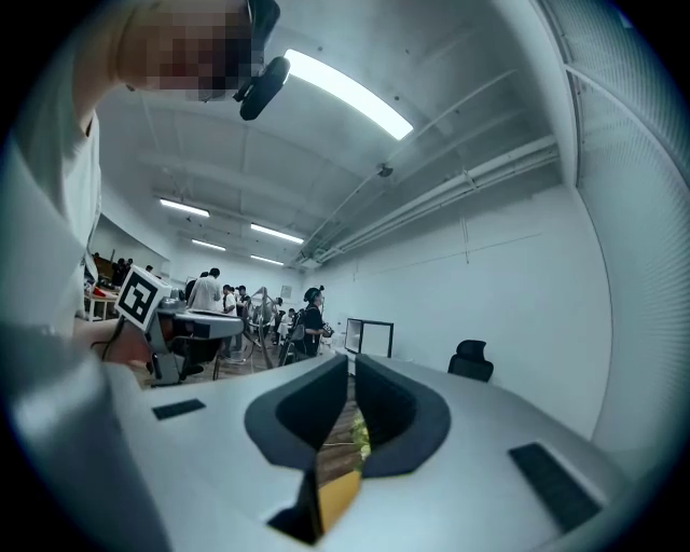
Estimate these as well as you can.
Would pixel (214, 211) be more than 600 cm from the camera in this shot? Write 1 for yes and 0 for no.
0

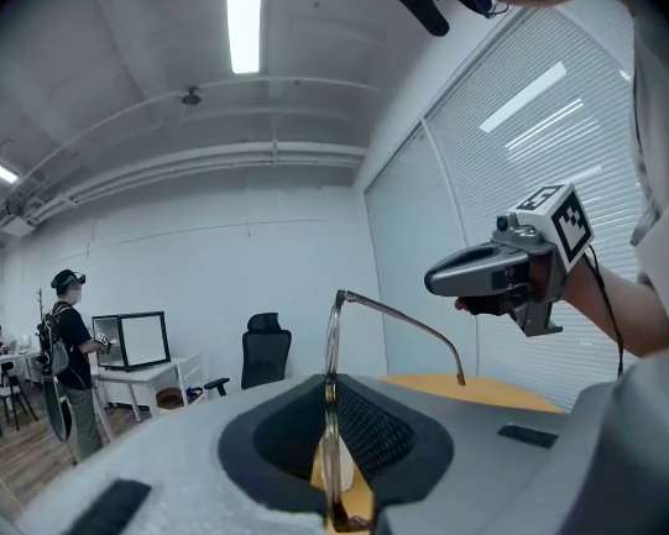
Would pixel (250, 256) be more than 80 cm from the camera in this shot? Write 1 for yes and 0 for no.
1

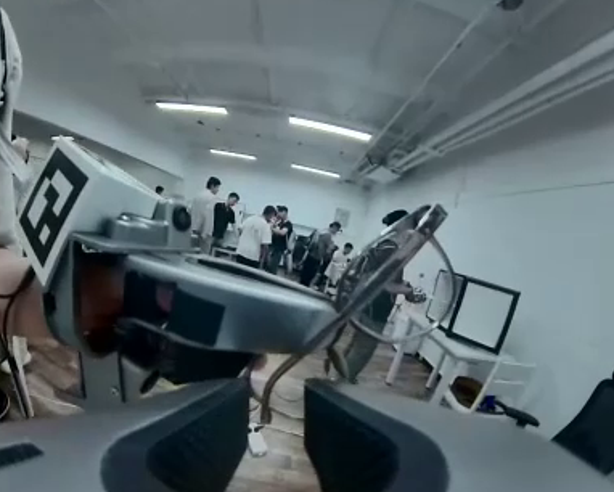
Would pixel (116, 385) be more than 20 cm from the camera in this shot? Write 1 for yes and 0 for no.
0

